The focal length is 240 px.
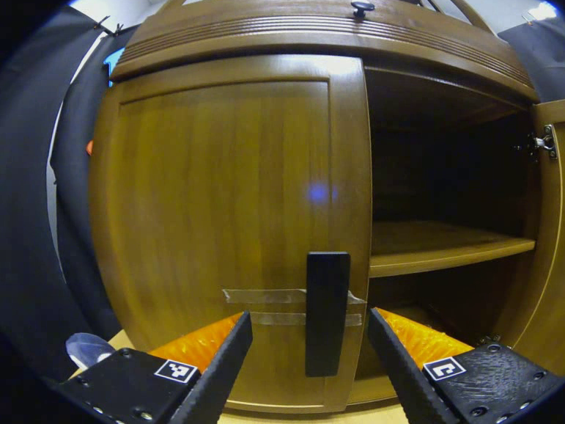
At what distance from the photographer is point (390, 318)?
4.77 inches

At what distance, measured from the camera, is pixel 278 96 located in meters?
0.168

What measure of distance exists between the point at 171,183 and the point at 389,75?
9.17 inches

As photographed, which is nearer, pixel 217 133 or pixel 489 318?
pixel 217 133

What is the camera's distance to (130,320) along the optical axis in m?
0.204

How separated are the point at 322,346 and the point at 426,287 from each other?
44.4 centimetres

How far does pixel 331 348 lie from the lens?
16.3cm

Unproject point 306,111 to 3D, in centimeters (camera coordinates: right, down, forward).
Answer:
(1.7, -9.0, 16.9)

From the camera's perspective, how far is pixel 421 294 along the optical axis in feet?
1.588

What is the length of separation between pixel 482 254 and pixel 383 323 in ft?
0.515

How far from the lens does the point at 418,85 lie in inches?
7.32

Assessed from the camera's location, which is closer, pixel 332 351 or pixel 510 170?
pixel 332 351

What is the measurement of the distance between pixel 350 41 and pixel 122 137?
0.757 feet

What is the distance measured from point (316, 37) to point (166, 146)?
170 millimetres

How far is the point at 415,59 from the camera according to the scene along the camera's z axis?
15.0 centimetres

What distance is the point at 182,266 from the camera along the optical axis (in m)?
0.190

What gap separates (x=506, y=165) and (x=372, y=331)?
1.058 feet

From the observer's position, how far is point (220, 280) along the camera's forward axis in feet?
0.625

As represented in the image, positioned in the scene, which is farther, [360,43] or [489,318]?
[489,318]

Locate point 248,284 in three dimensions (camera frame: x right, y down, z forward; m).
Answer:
(-0.031, 0.070, 0.190)

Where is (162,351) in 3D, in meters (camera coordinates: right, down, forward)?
(-0.064, 0.078, 0.087)
